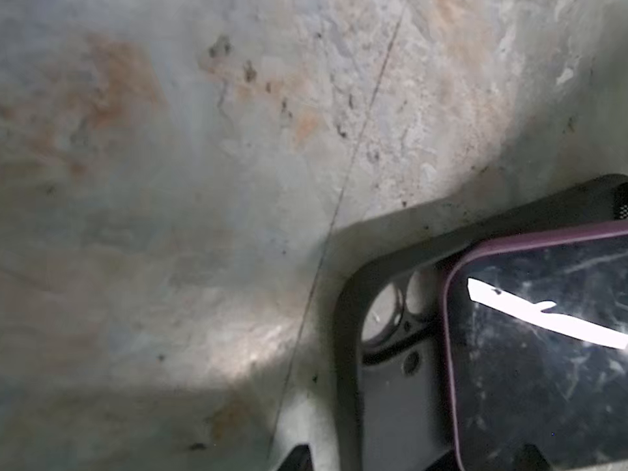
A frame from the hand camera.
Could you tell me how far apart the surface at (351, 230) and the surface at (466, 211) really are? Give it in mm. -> about 40 mm
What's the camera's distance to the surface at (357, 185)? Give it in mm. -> about 103 mm
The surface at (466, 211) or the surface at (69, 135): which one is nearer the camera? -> the surface at (69, 135)
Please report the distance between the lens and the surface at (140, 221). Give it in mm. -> about 83 mm
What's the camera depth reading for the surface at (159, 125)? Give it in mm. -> about 82 mm
